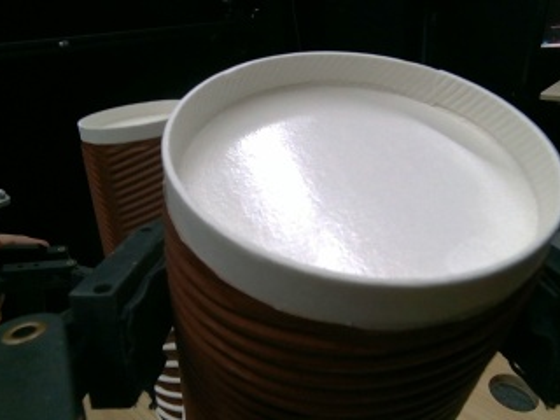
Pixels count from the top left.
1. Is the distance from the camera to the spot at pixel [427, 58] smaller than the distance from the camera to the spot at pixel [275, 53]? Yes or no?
No
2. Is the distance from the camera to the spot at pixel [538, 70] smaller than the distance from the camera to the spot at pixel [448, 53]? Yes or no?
Yes
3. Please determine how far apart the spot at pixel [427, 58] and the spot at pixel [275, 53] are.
90cm
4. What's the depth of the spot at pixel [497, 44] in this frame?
161cm
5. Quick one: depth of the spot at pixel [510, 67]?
159cm
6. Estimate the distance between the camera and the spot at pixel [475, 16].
168cm
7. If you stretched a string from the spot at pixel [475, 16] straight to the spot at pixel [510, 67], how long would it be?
30cm
